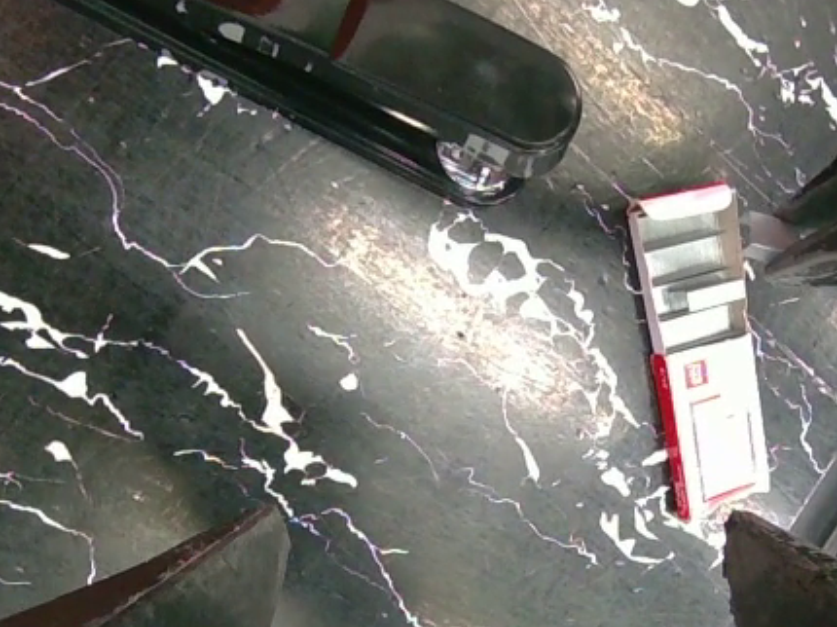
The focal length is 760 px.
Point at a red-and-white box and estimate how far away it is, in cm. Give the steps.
Pixel: (686, 232)
Endpoints: (679, 194), (729, 499)
Apparent size = sqrt((729 - 679)^2 + (499 - 194)^2) = 309 px
Actual size ≈ 12.1 cm
Depth = focal length * actual size / apparent size = 760 * 12.1 / 309 = 29.8 cm
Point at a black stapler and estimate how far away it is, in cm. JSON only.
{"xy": [382, 67], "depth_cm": 18.6}
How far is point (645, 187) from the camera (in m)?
0.280
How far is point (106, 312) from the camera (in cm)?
22.7
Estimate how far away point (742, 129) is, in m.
0.290
